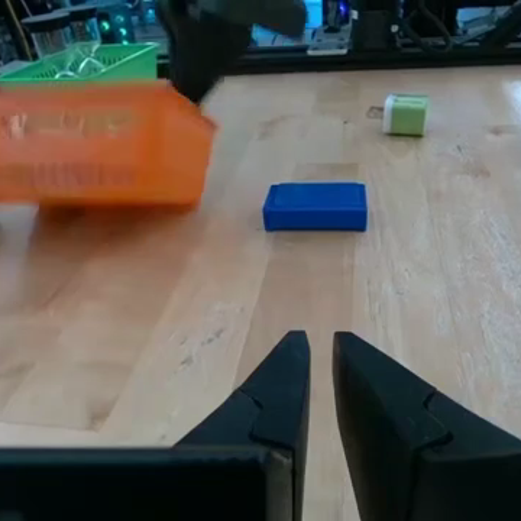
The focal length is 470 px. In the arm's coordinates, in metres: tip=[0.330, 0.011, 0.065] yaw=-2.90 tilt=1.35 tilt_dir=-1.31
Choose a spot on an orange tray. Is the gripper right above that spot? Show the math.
Orange tray: pixel (99, 143)
Going straight down, the gripper lands at: (321, 513)
Gap right in the image ≈ -0.104 m
Gap up in the image ≈ 0.159 m
Image right, in the arm's axes = (cos(yaw), sin(yaw)) = (cos(-2.90), sin(-2.90)) = (-0.971, -0.239)
Image up, in the arm's axes = (-sin(yaw), cos(yaw)) = (0.239, -0.971)
Move = gap right · image right + gap up · image up = -0.104 · (-0.971, -0.239) + 0.159 · (0.239, -0.971) = (0.139, -0.130) m
New position = tip + move = (0.330, 0.011) + (0.139, -0.130) = (0.469, -0.119) m
Distance to move = √(0.139² + (-0.130)²) = 0.190 m
Lined up (within 0.02 m)? 0.190 ≥ 0.02, so no
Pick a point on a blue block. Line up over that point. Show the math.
Blue block: pixel (304, 204)
Going straight down, the gripper lands at: (321, 513)
Gap right in the image ≈ 0.004 m
Gap up in the image ≈ 0.173 m
Image right, in the arm's axes = (cos(yaw), sin(yaw)) = (cos(-2.90), sin(-2.90)) = (-0.971, -0.239)
Image up, in the arm's axes = (-sin(yaw), cos(yaw)) = (0.239, -0.971)
Move = gap right · image right + gap up · image up = 0.004 · (-0.971, -0.239) + 0.173 · (0.239, -0.971) = (0.037, -0.169) m
New position = tip + move = (0.330, 0.011) + (0.037, -0.169) = (0.367, -0.158) m
Distance to move = √(0.037² + (-0.169)²) = 0.173 m
Lined up before moving (within 0.02 m)? 0.173 ≥ 0.02, so no
